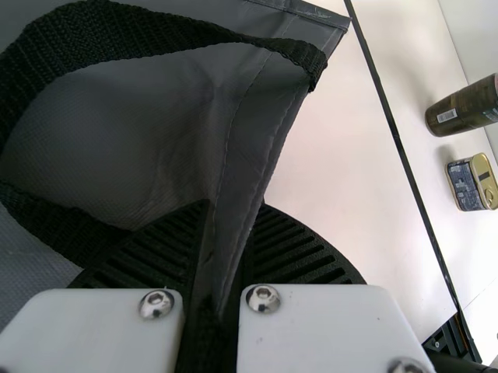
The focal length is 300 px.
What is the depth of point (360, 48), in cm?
50.1
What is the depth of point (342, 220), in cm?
40.9
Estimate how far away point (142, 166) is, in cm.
21.7
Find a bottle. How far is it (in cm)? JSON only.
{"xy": [469, 109], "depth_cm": 49.1}
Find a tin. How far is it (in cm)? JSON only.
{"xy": [471, 178], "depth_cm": 51.9}
